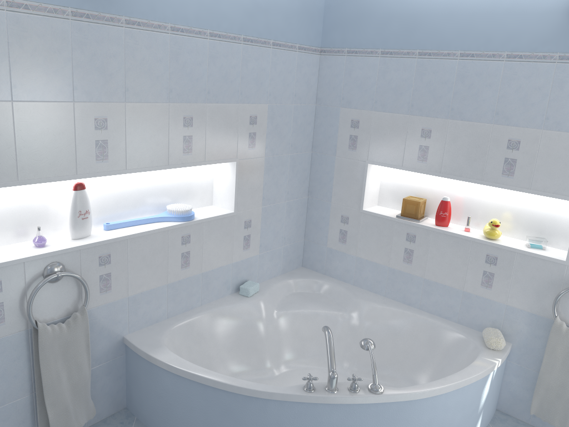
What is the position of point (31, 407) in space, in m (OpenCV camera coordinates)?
(-1.19, 0.91, 2.31)

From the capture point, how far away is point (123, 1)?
2.21m

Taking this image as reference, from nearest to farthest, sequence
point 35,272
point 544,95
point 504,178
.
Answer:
1. point 35,272
2. point 544,95
3. point 504,178

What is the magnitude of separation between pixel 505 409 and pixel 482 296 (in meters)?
0.69

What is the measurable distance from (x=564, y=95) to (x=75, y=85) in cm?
234

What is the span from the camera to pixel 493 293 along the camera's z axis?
2.87 meters

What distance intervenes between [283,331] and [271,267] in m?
0.49

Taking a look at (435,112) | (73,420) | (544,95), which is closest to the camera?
(73,420)

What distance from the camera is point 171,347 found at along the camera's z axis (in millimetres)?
2692

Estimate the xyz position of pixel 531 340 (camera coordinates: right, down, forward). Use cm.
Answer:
(139, 72, 278)

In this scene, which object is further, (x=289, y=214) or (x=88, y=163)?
(x=289, y=214)

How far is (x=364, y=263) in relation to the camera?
341 centimetres

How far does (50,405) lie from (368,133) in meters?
2.36

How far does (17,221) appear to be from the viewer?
226cm

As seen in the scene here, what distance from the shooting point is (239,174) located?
303 centimetres

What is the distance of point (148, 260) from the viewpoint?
104 inches

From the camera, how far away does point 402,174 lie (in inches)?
131

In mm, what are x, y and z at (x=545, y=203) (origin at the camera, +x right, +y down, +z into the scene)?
(1482, -55, 2793)

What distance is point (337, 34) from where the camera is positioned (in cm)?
327

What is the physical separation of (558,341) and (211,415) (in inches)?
72.8

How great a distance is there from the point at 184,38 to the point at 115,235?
1.06 meters

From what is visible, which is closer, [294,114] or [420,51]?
[420,51]

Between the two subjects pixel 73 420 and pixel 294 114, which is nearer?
pixel 73 420
